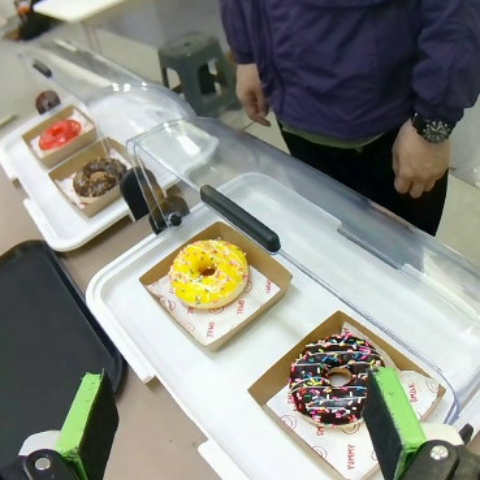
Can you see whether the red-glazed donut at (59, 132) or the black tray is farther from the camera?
That would be the red-glazed donut.
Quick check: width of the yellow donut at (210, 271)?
Something like 91 mm.
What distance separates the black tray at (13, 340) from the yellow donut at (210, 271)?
Around 292 mm.
